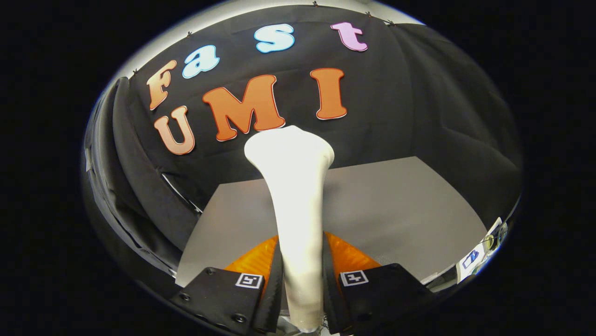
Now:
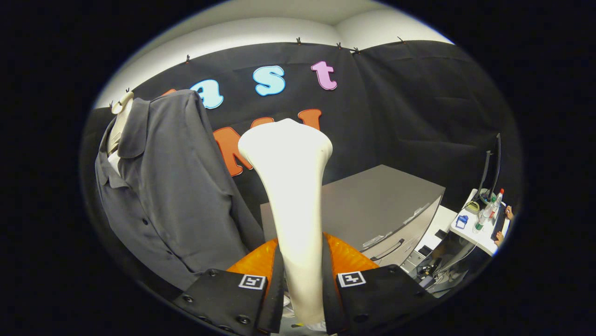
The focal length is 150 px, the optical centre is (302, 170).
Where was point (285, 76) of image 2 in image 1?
[295, 33]
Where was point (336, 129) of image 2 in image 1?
[364, 97]
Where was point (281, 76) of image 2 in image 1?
[290, 33]
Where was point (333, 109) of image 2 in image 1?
[361, 73]
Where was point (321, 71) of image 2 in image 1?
[345, 31]
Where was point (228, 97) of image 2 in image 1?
[224, 58]
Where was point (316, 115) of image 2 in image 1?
[336, 75]
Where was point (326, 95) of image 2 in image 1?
[351, 56]
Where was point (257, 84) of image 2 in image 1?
[258, 42]
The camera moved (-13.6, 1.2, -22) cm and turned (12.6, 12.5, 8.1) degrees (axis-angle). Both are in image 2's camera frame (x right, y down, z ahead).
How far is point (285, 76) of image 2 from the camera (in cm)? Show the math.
Match in image 1: (295, 33)
Lens distortion: too large to triangulate
Depth ≈ 78.7 cm
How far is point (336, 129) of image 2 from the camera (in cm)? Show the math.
Match in image 1: (364, 97)
Lens distortion: too large to triangulate
Depth ≈ 105.6 cm
